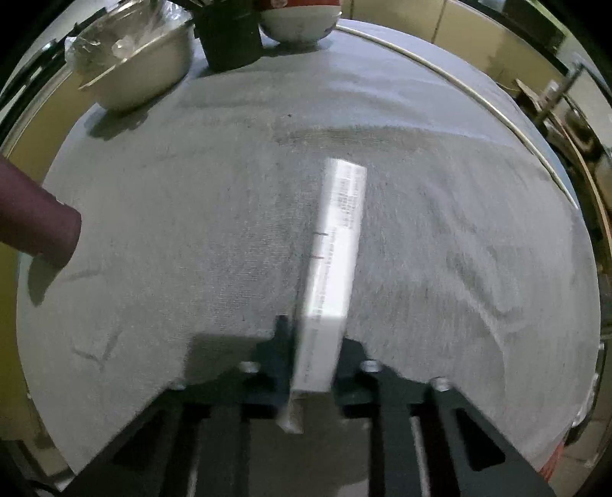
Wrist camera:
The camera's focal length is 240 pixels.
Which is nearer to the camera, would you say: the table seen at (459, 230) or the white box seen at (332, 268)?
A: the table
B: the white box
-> B: the white box
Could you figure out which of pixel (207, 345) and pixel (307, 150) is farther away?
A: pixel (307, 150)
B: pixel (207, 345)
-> A: pixel (307, 150)
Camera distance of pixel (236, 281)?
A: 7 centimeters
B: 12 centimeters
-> B: 12 centimeters
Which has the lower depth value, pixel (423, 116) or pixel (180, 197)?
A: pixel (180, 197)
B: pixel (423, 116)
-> A: pixel (180, 197)
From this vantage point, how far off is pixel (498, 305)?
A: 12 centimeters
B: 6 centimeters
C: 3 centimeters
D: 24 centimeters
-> A: 12 centimeters
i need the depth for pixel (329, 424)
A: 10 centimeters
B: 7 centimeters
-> A: 10 centimeters
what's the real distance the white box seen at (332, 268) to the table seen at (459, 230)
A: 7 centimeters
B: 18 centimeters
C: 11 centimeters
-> C: 11 centimeters
